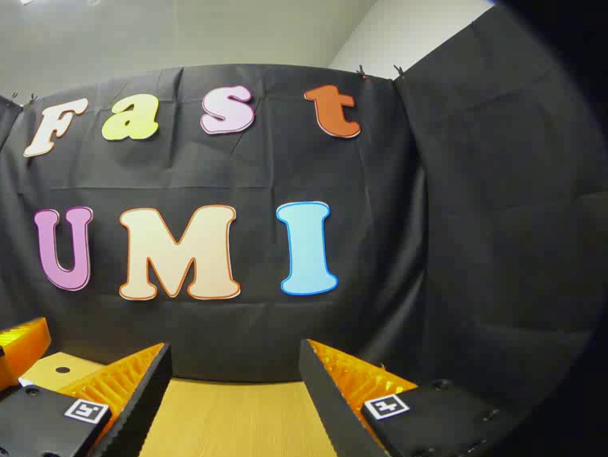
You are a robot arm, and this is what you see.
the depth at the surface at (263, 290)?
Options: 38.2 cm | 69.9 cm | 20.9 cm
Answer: 69.9 cm
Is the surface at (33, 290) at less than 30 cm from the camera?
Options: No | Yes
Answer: No
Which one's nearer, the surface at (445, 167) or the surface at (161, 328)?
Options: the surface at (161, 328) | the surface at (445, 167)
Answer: the surface at (161, 328)
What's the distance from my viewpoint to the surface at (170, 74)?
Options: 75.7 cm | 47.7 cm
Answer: 75.7 cm
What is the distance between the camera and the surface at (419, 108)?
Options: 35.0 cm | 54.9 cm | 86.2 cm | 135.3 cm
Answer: 86.2 cm
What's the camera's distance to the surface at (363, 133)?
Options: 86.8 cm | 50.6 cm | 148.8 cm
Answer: 86.8 cm
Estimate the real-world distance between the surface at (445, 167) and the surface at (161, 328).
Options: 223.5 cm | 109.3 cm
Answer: 109.3 cm
